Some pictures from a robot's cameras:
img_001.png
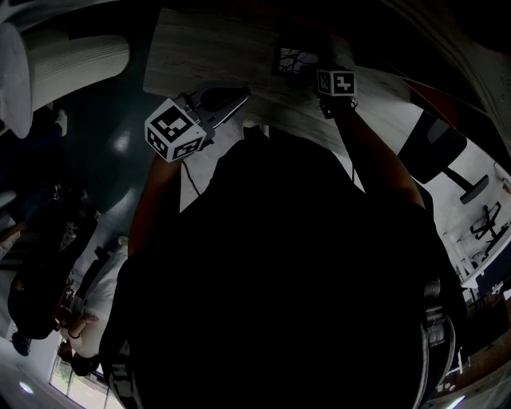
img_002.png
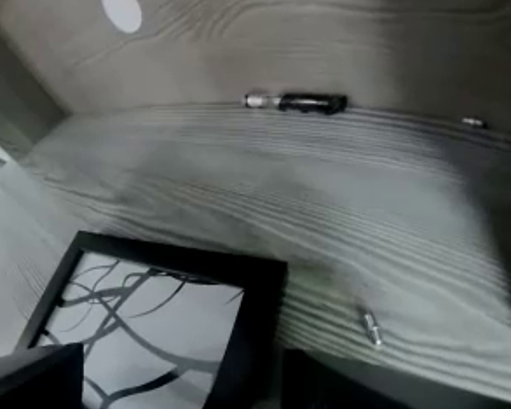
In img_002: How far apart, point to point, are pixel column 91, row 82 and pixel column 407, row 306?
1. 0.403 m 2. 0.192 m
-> 1
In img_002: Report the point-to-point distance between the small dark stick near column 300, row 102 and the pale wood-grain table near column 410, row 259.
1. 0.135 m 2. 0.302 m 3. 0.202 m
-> 1
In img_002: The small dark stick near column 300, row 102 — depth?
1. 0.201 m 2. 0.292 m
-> 1
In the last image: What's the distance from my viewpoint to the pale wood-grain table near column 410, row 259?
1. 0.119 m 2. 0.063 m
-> 1
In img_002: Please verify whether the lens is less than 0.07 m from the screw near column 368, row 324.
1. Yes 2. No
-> 2
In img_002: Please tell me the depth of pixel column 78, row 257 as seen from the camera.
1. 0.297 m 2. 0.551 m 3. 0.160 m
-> 3
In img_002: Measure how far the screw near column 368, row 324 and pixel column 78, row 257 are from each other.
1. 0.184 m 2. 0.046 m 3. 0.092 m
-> 1
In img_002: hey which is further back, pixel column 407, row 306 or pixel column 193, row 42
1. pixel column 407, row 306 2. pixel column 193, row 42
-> 2
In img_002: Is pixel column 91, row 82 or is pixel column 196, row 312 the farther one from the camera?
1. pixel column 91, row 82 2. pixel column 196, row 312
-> 1
